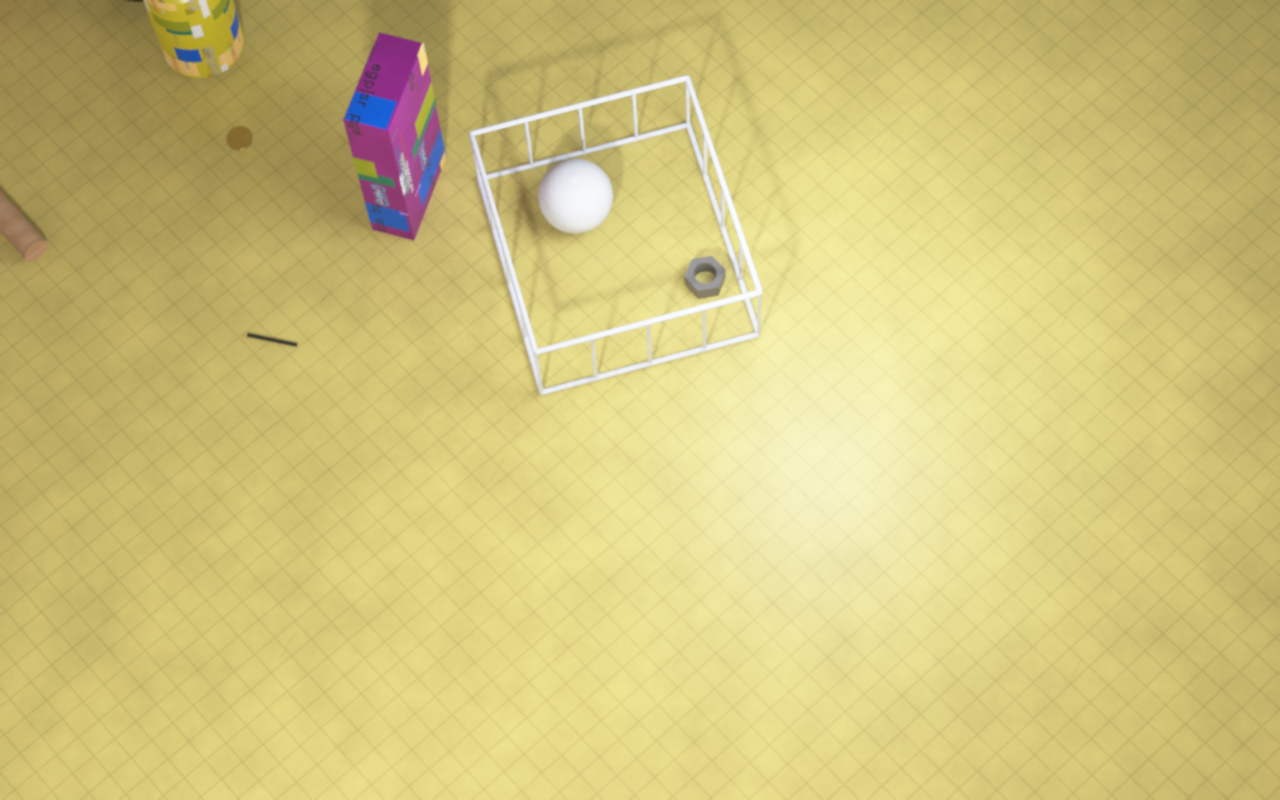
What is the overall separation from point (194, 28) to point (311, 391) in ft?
1.147

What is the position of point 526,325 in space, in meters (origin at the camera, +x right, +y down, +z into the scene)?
(-0.096, -0.063, 2.169)

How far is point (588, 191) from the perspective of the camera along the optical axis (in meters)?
2.248

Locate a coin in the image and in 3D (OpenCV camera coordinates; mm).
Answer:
[239,138], at (-368, -240, 2350)

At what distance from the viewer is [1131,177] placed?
7.574 ft

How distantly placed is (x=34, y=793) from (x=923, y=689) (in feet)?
2.419

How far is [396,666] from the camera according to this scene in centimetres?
213.8

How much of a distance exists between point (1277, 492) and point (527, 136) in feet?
2.371

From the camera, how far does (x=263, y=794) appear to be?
2096mm

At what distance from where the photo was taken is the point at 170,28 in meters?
2.300

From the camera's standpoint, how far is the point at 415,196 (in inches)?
89.19

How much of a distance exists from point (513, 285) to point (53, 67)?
530 mm

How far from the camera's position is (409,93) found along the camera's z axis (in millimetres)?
2158

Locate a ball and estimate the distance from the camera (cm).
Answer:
(575, 196), 224.6 cm

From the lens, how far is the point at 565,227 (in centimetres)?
226.6

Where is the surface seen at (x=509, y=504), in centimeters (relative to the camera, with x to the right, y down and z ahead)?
(-11.2, 9.0, 219.5)

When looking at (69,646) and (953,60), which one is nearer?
(69,646)

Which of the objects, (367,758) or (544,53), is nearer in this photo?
(367,758)
